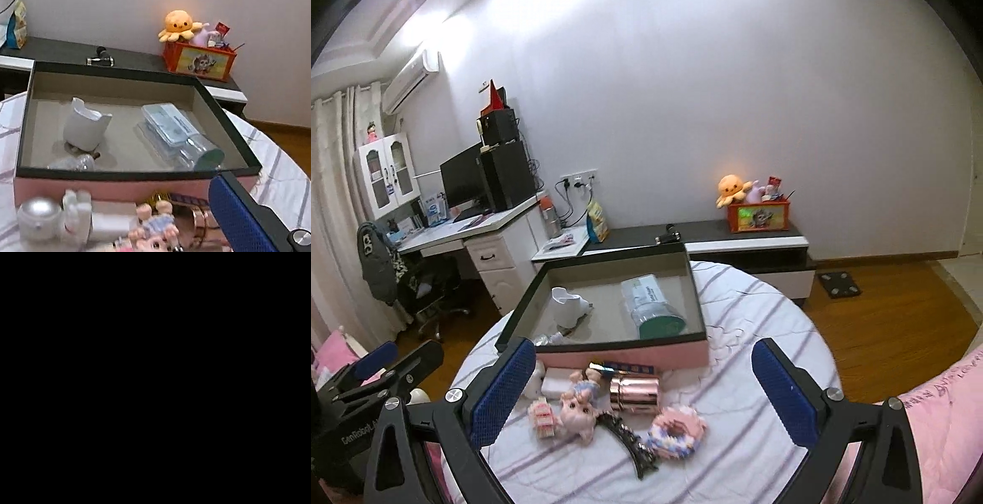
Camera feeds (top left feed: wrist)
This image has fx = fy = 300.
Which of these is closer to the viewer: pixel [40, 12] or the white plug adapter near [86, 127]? The white plug adapter near [86, 127]
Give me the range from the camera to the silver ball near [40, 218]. 23.9cm
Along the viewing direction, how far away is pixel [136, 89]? 50.0cm
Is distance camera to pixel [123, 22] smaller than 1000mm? No
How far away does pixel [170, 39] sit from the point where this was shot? 136.2cm
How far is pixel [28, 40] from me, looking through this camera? 136.7cm
